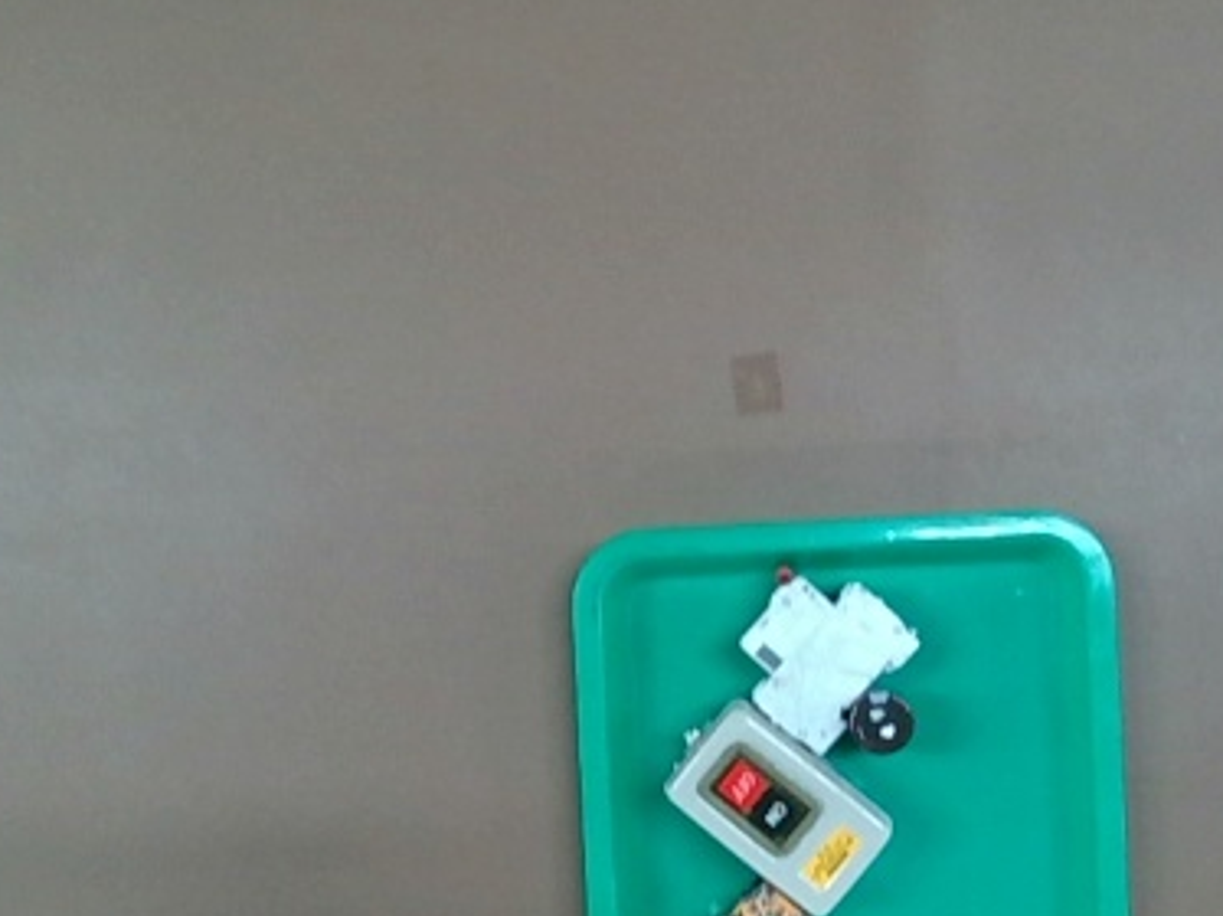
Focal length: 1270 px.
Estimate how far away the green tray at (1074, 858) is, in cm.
61.9
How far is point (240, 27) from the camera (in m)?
0.643
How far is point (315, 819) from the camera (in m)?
0.652
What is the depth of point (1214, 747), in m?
0.640
